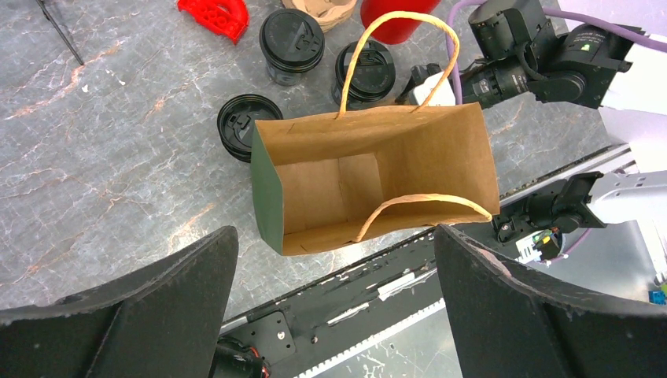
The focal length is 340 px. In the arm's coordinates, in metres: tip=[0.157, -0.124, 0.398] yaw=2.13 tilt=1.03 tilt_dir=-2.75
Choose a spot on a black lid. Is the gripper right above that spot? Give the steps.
Black lid: pixel (248, 108)
Spot straight below the gripper: (270, 233)
Error right in the image ≈ -0.037 m
Error up in the image ≈ 0.181 m
Image right, in the arm's axes = (cos(yaw), sin(yaw)) = (cos(2.13), sin(2.13)) = (-0.531, 0.848)
Image up, in the arm's axes = (-sin(yaw), cos(yaw)) = (-0.848, -0.531)
Move = error right × image right + error up × image up = -0.037 × (-0.531, 0.848) + 0.181 × (-0.848, -0.531) = (-0.134, -0.127) m
New position = tip + move = (0.157, -0.124) + (-0.134, -0.127) = (0.023, -0.251) m
Distance to move = √((-0.134)² + (-0.127)²) = 0.185 m
Lined up (within 0.02 m)? 0.185 ≥ 0.02, so no
